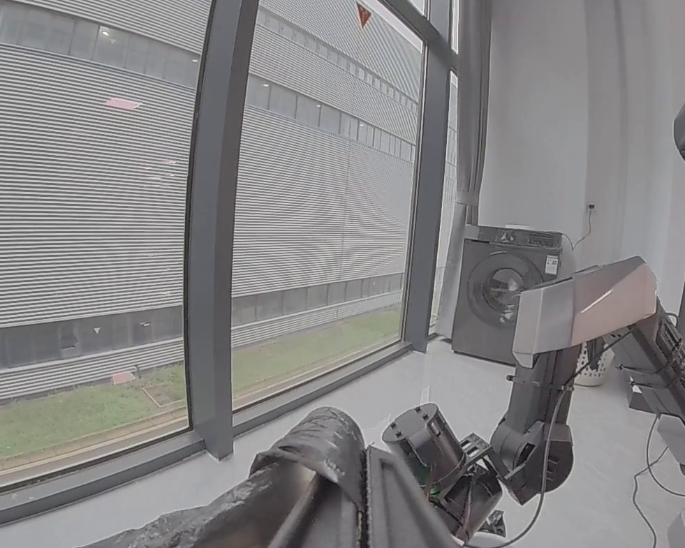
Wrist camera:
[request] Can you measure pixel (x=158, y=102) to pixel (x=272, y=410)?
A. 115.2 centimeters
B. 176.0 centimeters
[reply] A
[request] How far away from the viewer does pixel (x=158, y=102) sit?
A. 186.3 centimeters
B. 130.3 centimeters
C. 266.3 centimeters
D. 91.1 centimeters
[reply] D
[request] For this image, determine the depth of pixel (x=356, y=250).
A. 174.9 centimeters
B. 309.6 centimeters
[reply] A
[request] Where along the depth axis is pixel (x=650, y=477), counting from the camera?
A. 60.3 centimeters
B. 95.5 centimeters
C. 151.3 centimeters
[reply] B
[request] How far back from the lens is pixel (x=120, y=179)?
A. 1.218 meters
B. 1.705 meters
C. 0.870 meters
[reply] C
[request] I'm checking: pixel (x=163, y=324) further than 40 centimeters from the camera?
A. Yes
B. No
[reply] A
